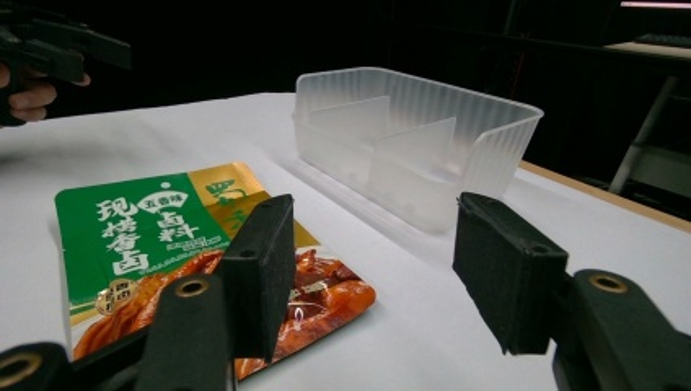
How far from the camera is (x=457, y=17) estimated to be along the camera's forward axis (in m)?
1.56

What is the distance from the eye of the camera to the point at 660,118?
1243mm

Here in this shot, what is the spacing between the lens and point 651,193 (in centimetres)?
148.2

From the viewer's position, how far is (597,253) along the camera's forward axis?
11.62 inches

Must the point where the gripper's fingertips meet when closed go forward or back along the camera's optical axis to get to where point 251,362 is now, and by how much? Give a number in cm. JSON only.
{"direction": "forward", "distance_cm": 7.4}

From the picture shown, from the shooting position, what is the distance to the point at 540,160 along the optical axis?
162.0 centimetres

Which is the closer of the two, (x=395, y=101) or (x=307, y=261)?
(x=307, y=261)

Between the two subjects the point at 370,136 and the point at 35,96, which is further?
the point at 370,136

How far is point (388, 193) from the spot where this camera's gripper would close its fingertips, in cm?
21.2

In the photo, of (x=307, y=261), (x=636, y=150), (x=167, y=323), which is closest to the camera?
(x=167, y=323)

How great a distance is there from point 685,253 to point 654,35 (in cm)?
128.4

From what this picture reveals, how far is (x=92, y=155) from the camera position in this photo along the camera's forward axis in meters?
0.40

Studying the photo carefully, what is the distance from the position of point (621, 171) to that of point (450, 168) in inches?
53.55

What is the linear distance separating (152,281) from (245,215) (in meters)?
0.09

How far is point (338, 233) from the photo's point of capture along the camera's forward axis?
30.0 centimetres

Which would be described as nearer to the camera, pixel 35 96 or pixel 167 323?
pixel 167 323

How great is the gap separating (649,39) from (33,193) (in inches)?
61.28

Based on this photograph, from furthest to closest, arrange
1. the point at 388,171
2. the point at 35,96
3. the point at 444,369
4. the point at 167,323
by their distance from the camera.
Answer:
the point at 35,96, the point at 388,171, the point at 444,369, the point at 167,323

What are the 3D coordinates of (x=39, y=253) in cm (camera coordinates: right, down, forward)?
(-22.4, 4.3, 25.8)

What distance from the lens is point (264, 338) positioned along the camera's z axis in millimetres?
74

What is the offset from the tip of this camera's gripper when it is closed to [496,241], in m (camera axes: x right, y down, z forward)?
(0.026, 0.004, -0.031)

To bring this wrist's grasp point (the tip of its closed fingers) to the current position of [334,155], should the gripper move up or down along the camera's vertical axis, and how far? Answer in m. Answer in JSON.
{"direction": "up", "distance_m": 0.047}

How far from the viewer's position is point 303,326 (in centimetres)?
20.6

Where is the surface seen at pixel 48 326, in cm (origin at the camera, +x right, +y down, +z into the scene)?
(-17.4, 7.7, 20.6)

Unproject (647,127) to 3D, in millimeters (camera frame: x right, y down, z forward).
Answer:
(1090, -242, 1265)

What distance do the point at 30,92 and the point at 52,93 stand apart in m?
0.02

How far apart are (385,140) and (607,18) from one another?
1536 mm
